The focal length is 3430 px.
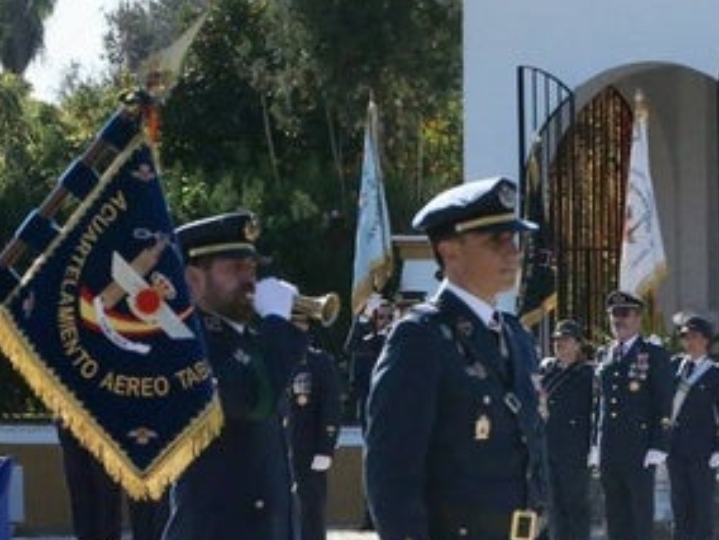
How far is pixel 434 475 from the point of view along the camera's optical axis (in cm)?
788

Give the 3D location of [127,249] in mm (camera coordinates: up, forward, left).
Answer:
(49, 8323, 559)

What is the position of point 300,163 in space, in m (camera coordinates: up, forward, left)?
(1.28, 41.34, 0.71)

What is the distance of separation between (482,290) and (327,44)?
29976mm

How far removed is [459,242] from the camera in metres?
7.92

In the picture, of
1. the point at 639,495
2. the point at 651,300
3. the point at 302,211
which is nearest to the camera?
the point at 639,495

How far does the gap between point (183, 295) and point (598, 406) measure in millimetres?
11818

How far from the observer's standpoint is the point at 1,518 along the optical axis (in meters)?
20.6

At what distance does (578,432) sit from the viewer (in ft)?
67.3

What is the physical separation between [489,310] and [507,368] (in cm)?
14

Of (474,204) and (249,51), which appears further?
(249,51)

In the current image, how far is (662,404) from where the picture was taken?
1966 centimetres

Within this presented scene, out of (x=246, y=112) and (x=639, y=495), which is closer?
(x=639, y=495)

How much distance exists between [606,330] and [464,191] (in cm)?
1847

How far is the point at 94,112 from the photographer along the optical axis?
48.3m

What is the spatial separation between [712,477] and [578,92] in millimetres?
7065

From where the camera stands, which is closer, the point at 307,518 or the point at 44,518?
the point at 307,518

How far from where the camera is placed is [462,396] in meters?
7.85

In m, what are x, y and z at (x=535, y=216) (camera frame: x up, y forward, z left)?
(0.40, 25.93, -1.33)

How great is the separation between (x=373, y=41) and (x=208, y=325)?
29.1 meters

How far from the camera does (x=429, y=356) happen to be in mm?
7820

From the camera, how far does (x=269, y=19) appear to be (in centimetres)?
4149

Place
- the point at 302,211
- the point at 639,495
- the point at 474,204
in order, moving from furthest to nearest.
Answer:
the point at 302,211 > the point at 639,495 > the point at 474,204
